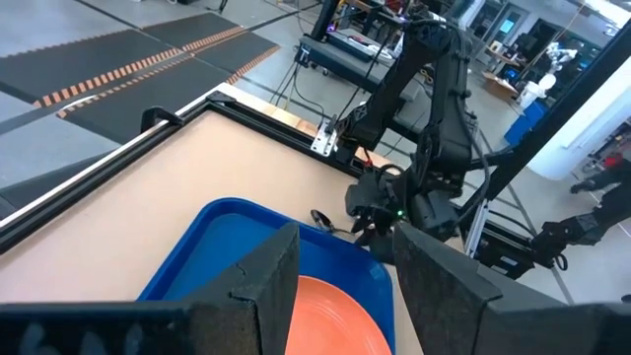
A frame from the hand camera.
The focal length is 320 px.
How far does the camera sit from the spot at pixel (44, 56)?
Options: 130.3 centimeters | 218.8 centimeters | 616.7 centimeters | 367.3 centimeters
218.8 centimeters
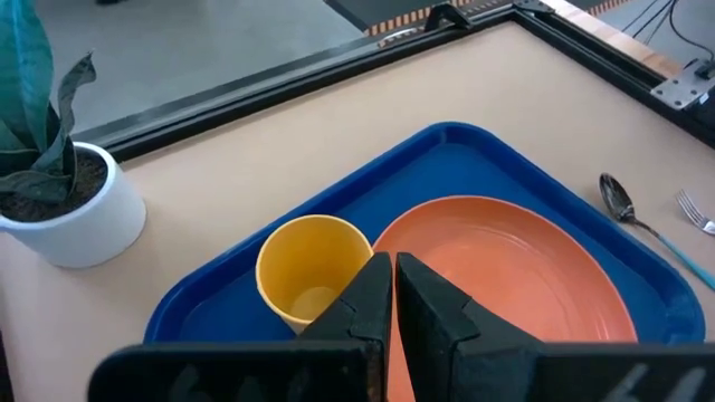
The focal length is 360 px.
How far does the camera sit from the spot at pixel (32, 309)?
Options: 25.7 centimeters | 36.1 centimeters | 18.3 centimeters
36.1 centimeters
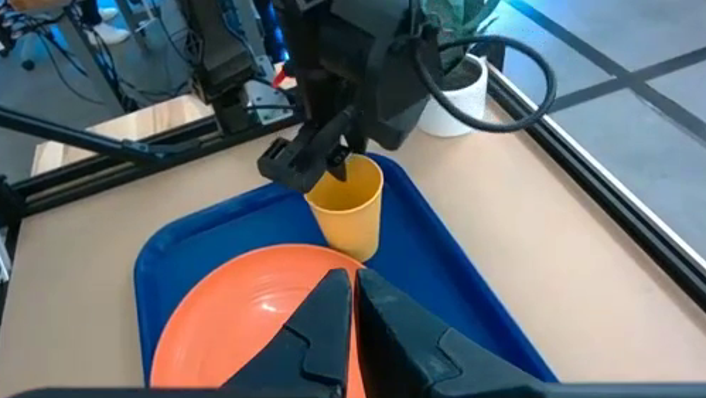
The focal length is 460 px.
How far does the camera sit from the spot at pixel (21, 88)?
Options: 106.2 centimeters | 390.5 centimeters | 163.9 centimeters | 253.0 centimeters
253.0 centimeters
